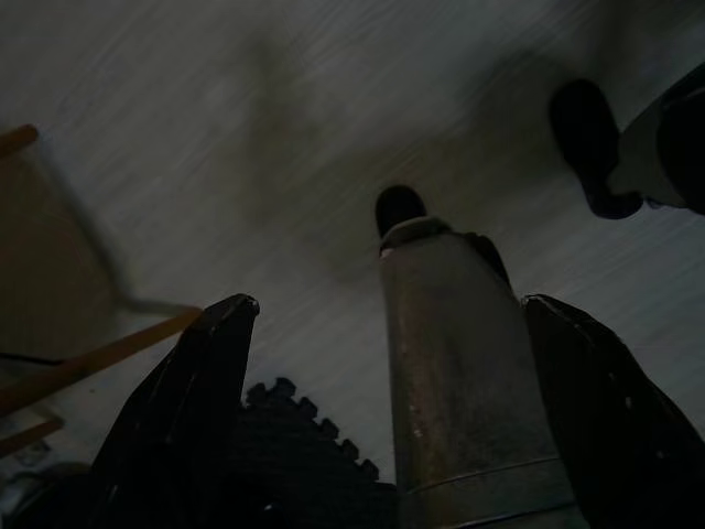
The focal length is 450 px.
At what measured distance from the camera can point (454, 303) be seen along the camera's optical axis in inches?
7.06

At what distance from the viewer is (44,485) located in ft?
2.556

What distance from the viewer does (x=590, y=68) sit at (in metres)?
0.538

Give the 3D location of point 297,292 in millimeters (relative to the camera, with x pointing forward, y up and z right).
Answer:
(634, -42, -83)

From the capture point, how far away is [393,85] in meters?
0.556

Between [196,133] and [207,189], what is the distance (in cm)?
7.3

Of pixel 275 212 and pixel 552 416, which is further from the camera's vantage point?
pixel 275 212

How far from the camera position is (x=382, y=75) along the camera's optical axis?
55.3cm

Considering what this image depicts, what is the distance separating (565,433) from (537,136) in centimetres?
54.7

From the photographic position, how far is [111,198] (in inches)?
24.42

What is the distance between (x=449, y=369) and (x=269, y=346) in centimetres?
53.9

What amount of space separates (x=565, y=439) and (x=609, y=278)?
0.592m

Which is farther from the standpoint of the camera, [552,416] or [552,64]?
[552,64]

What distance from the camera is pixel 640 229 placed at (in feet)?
1.901

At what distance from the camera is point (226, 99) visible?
57.4cm

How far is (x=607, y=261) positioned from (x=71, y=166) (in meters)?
0.738

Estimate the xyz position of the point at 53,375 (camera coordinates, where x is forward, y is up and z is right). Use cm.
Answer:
(44.6, -11.3, -30.4)

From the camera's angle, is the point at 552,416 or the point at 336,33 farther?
the point at 336,33

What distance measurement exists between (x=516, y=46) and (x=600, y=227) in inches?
9.97

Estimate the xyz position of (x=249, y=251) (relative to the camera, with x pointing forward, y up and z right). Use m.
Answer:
(0.625, 0.016, -0.149)

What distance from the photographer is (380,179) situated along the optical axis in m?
0.588
